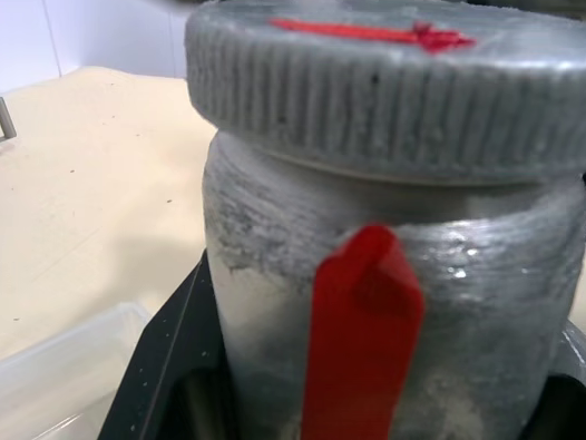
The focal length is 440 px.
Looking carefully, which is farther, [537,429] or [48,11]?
[48,11]

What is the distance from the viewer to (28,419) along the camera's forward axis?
231mm

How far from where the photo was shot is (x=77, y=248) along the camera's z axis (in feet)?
1.165

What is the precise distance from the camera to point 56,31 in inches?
27.99

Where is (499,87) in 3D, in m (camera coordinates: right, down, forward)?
(0.023, -0.015, 0.046)

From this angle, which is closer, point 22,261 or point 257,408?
point 257,408

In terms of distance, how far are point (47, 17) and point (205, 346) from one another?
80.8 cm

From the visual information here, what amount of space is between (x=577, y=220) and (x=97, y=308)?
29.9 centimetres

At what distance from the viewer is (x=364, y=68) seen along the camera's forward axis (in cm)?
4.7

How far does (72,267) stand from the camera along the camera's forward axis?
33.5 cm

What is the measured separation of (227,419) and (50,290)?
29.8 cm

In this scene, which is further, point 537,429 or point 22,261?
point 22,261

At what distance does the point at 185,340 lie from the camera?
0.208 feet

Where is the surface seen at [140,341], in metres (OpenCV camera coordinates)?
(-0.022, 0.018, 0.065)

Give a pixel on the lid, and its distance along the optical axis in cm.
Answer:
(421, 70), 4.6 cm

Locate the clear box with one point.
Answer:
[38,387]

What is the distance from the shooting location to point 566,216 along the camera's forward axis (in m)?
0.057

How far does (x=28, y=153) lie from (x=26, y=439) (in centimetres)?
36.4

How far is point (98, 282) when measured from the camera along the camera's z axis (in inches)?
12.60
